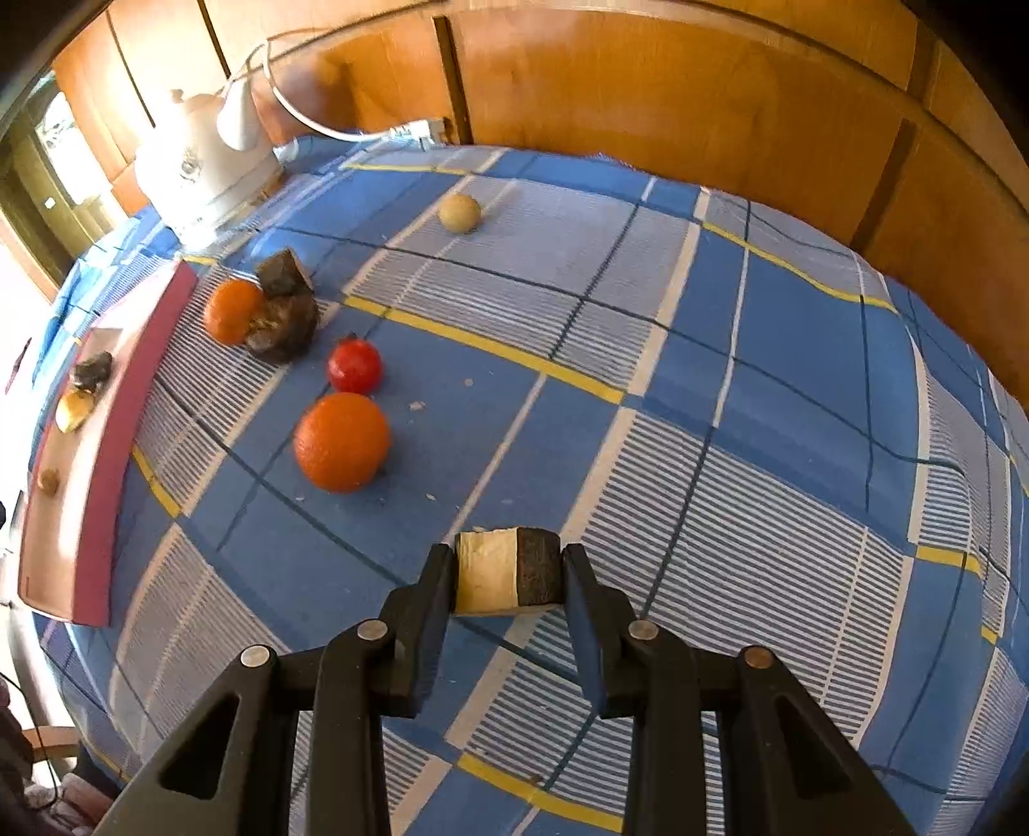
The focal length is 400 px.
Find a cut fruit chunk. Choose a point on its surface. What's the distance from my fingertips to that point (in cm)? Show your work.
Where the fingertips would meet: at (509, 558), depth ≈ 12.9 cm
Cut fruit chunk: at (507, 568), depth ≈ 10.6 cm
Ahead = object depth - fingertip depth = 10.6 - 12.9 = -2.3 cm
Right of the fingertips ≈ -0.1 cm
Down from the fingertips ≈ -0.4 cm
Total distance = sqrt(ahead^2 + right^2 + down^2) = sqrt((-2.3)^2 + (-0.1)^2 + (-0.4)^2) = 2.3 cm
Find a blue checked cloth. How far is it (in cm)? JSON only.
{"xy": [740, 451], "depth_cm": 14.8}
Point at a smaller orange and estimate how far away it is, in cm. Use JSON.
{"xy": [232, 311], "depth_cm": 17.8}
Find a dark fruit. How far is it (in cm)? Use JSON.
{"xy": [283, 324], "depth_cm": 17.5}
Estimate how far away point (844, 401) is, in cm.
15.1
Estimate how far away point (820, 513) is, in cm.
13.2
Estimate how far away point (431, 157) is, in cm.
28.3
